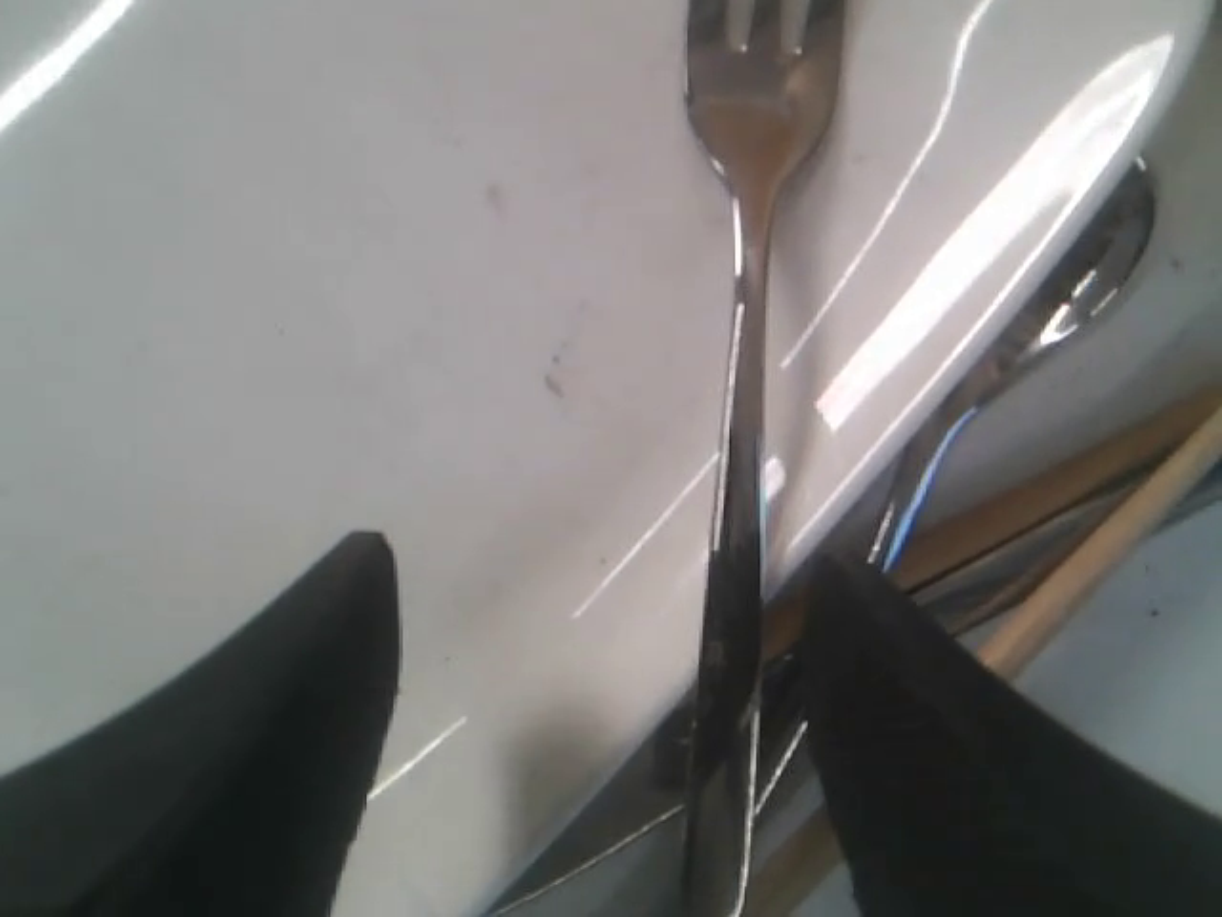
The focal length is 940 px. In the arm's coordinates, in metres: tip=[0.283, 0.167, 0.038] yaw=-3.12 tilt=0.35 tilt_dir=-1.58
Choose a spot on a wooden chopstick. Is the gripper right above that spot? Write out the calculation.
Wooden chopstick: at (804, 860)
Where the gripper would land: (600, 628)
Error right in the image ≈ 0.032 m
Error up in the image ≈ -0.036 m
Image right, in the arm's axes = (cos(yaw), sin(yaw)) = (cos(-3.12), sin(-3.12)) = (-1.000, -0.022)
Image up, in the arm's axes = (-sin(yaw), cos(yaw)) = (0.022, -1.000)
Move = error right · image right + error up · image up = 0.032 · (-1.000, -0.022) + (-0.036) · (0.022, -1.000) = (-0.033, 0.035) m
Target = tip + move = (0.283, 0.167) + (-0.033, 0.035) = (0.250, 0.202) m
Distance to move = √((-0.033)² + 0.035²) = 0.048 m
Lined up (within 0.02 m)? 0.048 ≥ 0.02, so no
